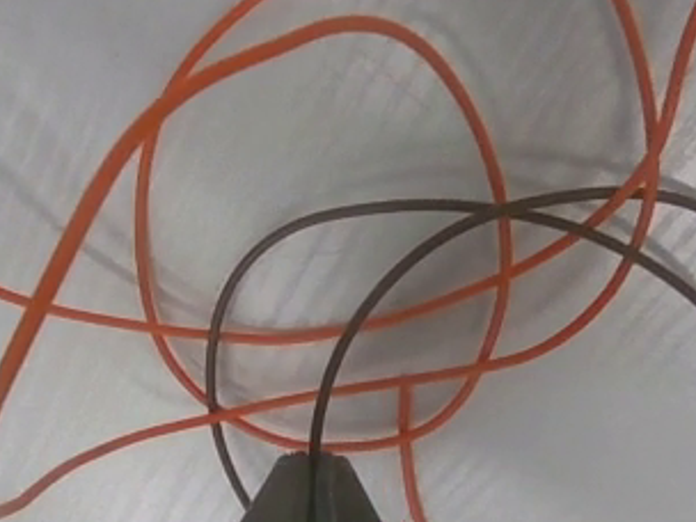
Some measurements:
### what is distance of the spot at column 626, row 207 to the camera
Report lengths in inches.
Roughly 5.9 inches.

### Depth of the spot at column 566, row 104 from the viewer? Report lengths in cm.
Roughly 14.9 centimetres.

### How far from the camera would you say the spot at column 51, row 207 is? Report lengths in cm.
Roughly 16.9 centimetres.

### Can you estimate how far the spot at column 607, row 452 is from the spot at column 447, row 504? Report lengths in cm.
Roughly 3.2 centimetres.

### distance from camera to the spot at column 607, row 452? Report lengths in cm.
Roughly 16.1 centimetres.

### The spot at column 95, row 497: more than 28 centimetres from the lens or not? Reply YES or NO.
NO.

